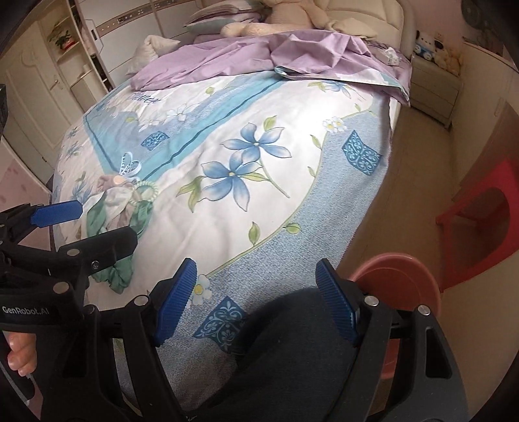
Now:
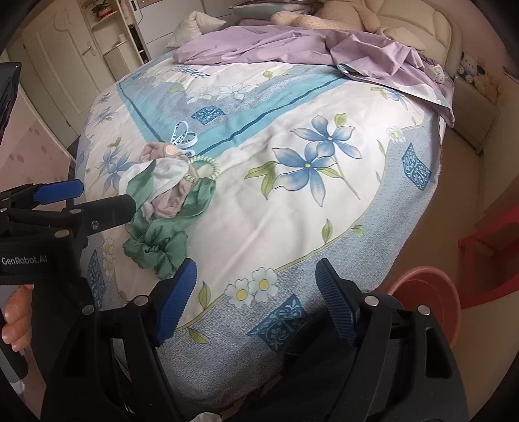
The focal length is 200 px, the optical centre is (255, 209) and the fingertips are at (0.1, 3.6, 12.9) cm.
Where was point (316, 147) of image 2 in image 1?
[241, 155]
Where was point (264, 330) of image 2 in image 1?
[213, 333]
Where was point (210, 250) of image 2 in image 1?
[149, 263]
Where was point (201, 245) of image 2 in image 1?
[143, 259]
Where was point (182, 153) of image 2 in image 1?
[128, 181]
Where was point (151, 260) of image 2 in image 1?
[103, 275]
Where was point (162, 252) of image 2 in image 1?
[112, 267]
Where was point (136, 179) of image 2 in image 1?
[93, 209]
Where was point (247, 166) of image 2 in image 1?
[180, 184]
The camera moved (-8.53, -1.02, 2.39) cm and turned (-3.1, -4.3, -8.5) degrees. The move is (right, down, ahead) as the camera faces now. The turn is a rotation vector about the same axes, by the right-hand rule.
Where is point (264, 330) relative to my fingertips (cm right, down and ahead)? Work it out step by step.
Same point in image 1: (213, 333)
Lens distortion: too large to triangulate
Depth ≈ 24.8 cm
Right of the camera ≈ 1.3 cm
Down from the camera ≈ 17.1 cm
Offset = (right, down, depth) - fingertips = (1.3, 17.1, 24.8) - (0.1, 3.6, 12.9) = (1.2, 13.5, 11.9) cm
Between the fingers? no
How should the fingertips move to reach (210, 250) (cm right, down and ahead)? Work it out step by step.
Same point in image 1: (149, 263)
Lens distortion: too large to triangulate
Depth ≈ 24.6 cm
Right of the camera ≈ -5.7 cm
Down from the camera ≈ 5.1 cm
Offset = (right, down, depth) - fingertips = (-5.7, 5.1, 24.6) - (0.1, 3.6, 12.9) = (-5.8, 1.5, 11.7) cm
Between the fingers? no
